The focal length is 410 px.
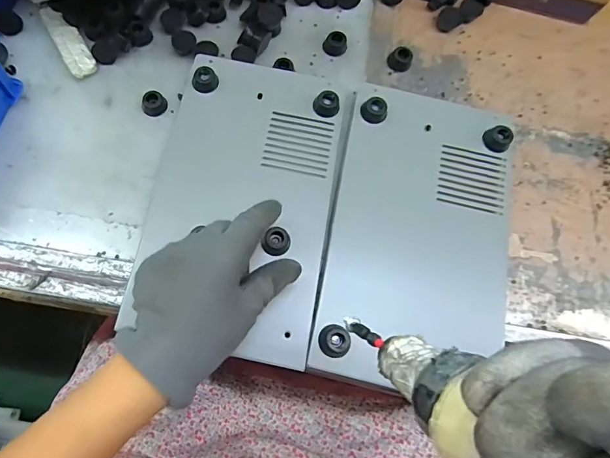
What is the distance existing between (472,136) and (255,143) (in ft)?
0.67

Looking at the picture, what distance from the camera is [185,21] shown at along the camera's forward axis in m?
0.42

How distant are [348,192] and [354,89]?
11.3 centimetres

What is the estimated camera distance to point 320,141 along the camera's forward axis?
39.2cm

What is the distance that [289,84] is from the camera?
1.343 ft

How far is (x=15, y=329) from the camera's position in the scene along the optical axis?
3.259 feet

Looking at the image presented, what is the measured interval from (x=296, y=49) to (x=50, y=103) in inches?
10.01

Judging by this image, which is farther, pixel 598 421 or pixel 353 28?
pixel 353 28

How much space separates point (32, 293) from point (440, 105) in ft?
1.35

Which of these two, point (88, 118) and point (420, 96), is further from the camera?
point (420, 96)

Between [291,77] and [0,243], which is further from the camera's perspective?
[291,77]

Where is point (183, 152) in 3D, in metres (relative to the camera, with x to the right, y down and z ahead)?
(-0.113, -0.071, 0.370)

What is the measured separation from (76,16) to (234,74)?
17.4cm

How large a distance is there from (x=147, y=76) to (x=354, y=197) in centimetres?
23.9

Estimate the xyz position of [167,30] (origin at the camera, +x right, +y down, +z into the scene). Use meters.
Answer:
(-0.144, -0.208, 0.416)

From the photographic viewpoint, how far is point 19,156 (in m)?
0.35

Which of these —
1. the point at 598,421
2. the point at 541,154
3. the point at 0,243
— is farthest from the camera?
the point at 541,154

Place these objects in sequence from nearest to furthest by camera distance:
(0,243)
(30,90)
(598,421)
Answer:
(598,421) → (0,243) → (30,90)

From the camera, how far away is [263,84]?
1.317 ft

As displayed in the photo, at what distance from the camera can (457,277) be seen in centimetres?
37.1

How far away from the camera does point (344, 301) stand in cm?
35.3

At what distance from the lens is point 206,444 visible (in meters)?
0.41

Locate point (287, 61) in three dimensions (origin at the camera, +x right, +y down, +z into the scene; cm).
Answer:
(-1.9, -16.8, 41.5)
